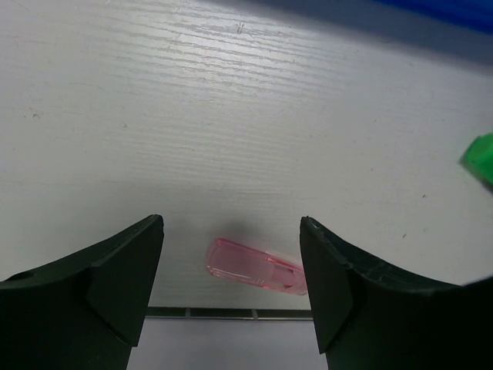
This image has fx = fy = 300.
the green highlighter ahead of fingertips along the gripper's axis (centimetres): 8.1
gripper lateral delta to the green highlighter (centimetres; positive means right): 18.3
